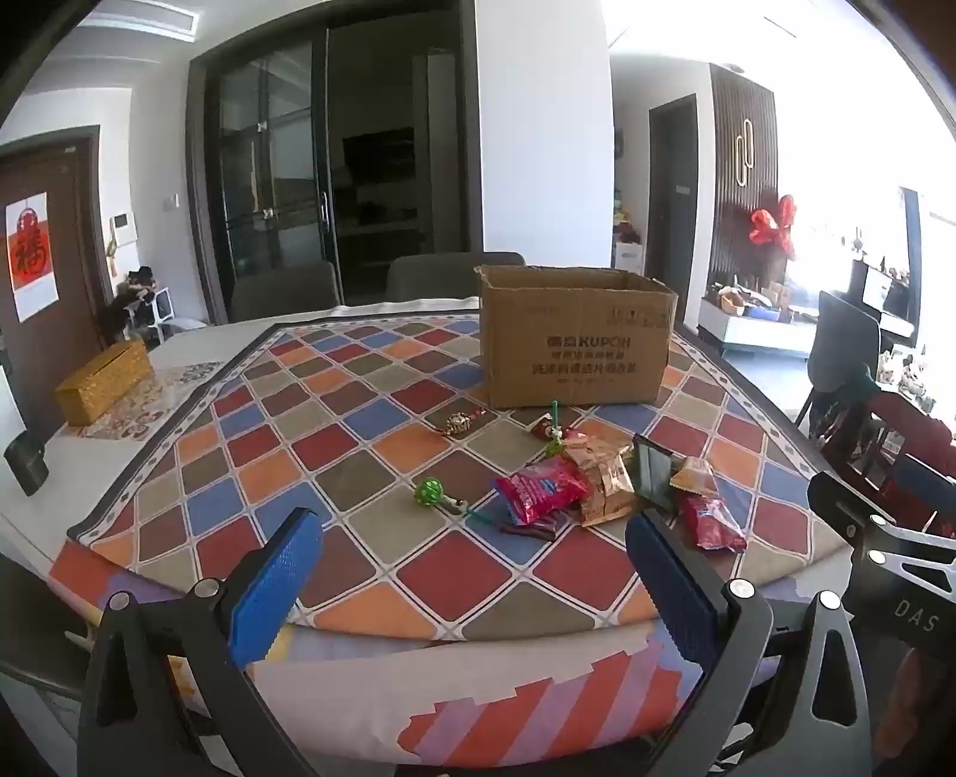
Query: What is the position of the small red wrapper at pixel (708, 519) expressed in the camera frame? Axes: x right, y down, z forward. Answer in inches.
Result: 8.0, 3.8, 10.2
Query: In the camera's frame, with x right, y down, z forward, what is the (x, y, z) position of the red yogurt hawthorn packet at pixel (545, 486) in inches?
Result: 2.3, 2.6, 11.4
